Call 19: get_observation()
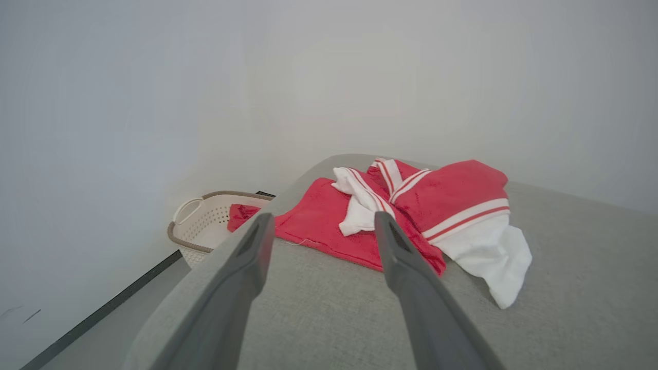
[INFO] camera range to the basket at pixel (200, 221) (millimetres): 758
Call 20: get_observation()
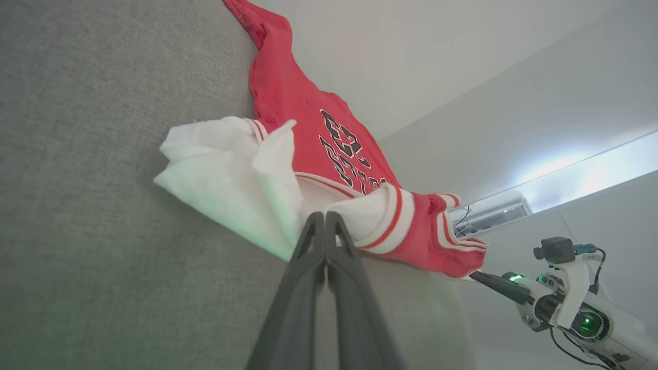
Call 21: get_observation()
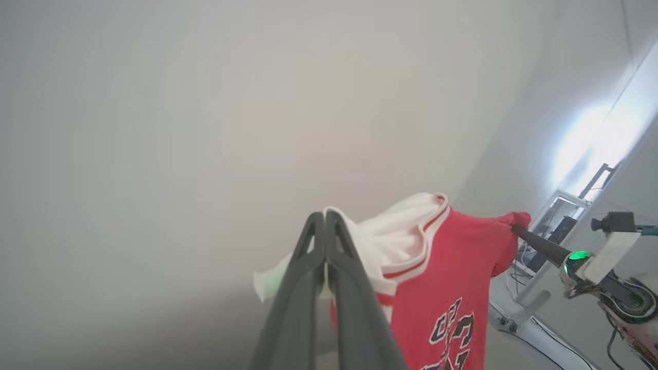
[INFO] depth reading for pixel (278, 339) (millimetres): 54
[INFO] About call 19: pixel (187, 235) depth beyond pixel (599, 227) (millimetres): 416
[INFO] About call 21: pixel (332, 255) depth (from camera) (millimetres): 78
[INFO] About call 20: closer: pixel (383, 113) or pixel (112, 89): pixel (112, 89)
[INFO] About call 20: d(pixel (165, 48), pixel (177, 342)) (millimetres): 190
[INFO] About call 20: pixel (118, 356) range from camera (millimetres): 100
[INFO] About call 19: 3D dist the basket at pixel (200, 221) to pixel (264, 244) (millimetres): 765
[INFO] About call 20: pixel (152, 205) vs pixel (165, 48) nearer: pixel (152, 205)
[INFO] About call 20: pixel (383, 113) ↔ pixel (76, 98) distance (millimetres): 705
